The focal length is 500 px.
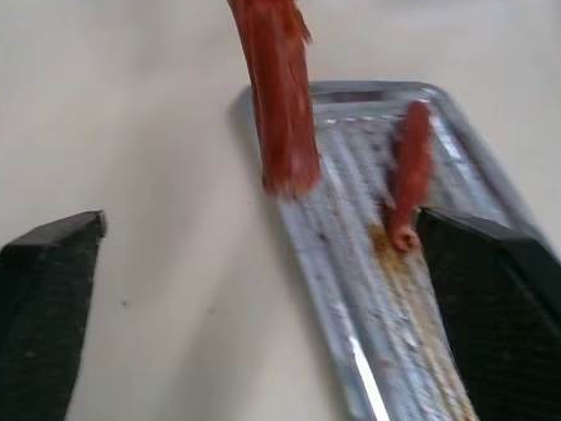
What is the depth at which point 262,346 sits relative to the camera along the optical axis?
199 mm

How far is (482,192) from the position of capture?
0.907ft

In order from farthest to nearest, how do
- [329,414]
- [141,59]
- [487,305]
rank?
[141,59] → [329,414] → [487,305]

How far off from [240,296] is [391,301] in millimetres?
68

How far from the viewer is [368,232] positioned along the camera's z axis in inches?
9.49

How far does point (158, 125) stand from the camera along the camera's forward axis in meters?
0.238

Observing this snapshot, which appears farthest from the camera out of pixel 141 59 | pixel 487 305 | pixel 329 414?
pixel 141 59

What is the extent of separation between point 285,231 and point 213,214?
3.4 cm

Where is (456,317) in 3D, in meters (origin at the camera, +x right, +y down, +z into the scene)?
(0.030, 0.018, 0.089)

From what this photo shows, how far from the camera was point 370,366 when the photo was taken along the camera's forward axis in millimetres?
206

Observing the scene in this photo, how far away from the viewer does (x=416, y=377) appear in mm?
210

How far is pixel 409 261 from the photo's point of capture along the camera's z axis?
0.240m

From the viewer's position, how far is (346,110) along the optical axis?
10.88 inches

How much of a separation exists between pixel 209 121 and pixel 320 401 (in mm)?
139

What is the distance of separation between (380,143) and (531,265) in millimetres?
206

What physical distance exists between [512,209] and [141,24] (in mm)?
225

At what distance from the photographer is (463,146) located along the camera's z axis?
0.950 ft

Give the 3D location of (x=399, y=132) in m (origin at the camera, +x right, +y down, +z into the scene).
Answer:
(0.065, -0.043, 0.280)

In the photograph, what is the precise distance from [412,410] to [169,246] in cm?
11.7

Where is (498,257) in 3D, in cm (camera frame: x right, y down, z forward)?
(3.2, 0.7, 7.5)

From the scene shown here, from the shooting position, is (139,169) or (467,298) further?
(139,169)

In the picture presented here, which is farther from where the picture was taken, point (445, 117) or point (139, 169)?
point (445, 117)

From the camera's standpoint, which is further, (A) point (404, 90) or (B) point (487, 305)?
(A) point (404, 90)
